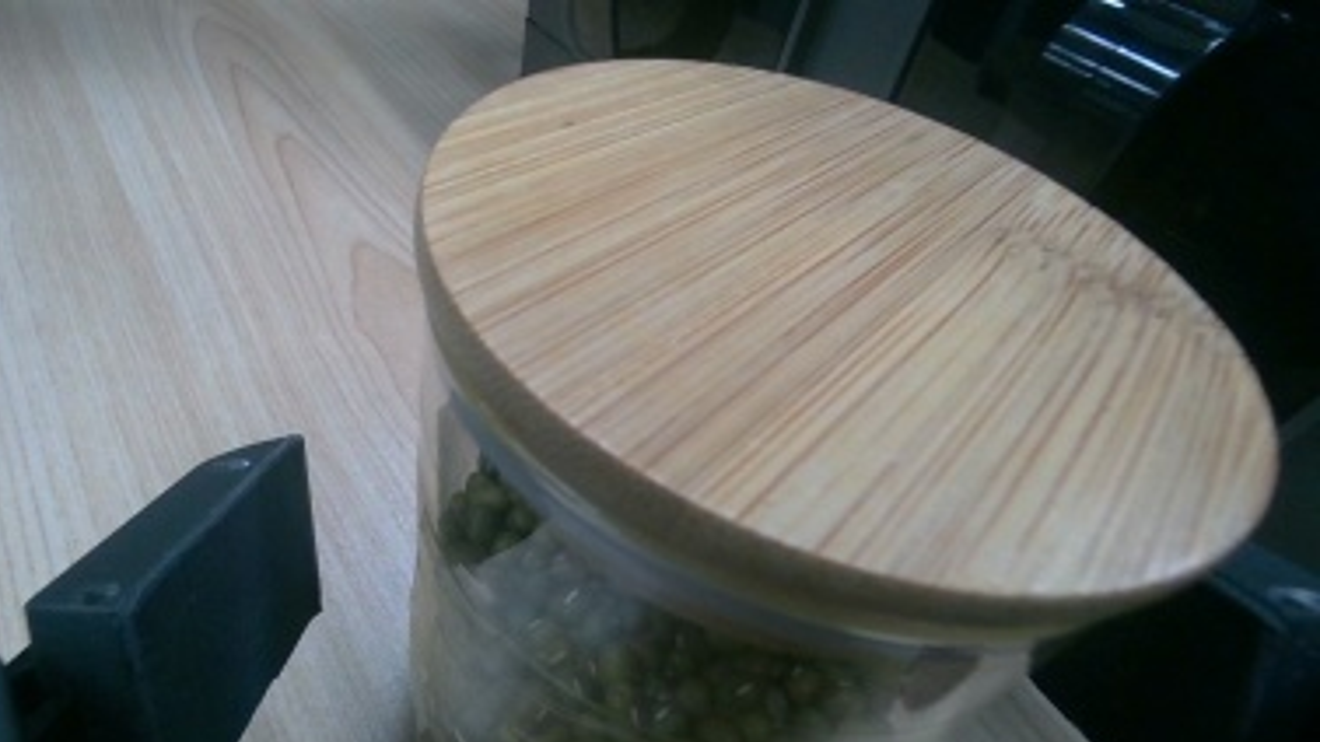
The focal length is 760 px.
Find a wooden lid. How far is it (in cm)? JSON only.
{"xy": [810, 334], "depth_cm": 5.5}
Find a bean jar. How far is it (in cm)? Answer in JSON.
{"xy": [849, 428], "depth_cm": 4.9}
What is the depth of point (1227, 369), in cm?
5.5
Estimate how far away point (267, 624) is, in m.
0.076
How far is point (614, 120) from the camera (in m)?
0.074
